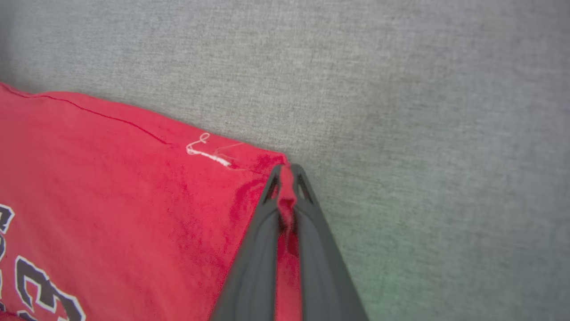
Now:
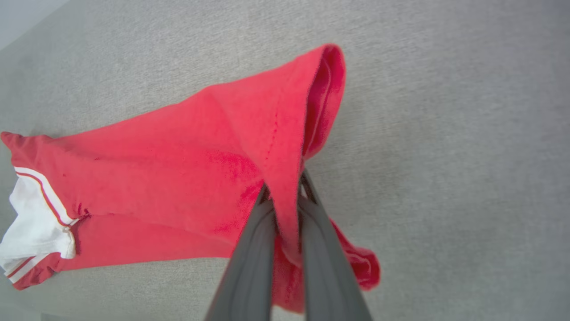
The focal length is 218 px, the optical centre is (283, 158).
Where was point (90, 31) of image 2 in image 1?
[81, 17]
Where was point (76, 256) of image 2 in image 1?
out of view
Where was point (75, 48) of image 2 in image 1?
[52, 39]
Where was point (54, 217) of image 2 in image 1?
out of view
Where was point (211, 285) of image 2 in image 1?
out of view
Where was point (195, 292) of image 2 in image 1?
out of view
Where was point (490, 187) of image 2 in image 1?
out of view
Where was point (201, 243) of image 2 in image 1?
out of view
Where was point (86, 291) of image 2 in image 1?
out of view
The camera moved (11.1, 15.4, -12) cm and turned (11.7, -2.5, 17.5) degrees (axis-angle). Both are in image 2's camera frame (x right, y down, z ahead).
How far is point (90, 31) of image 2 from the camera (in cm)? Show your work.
In image 1: (81, 17)
Lens distortion: too large to triangulate
Depth ≈ 28.8 cm
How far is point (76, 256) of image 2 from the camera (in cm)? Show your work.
In image 1: out of view, so can't triangulate
Depth ≈ 24.3 cm
